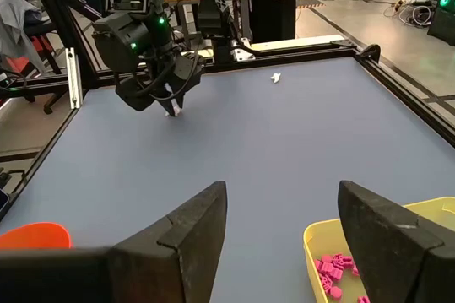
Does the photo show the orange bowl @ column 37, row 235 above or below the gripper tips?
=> below
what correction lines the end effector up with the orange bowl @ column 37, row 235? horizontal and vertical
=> left: 28.6 centimetres / down: 16.4 centimetres
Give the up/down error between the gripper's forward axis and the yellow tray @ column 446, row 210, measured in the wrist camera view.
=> down: 11.7 centimetres
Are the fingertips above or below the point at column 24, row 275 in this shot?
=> above
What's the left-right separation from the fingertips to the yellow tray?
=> right: 20.3 centimetres
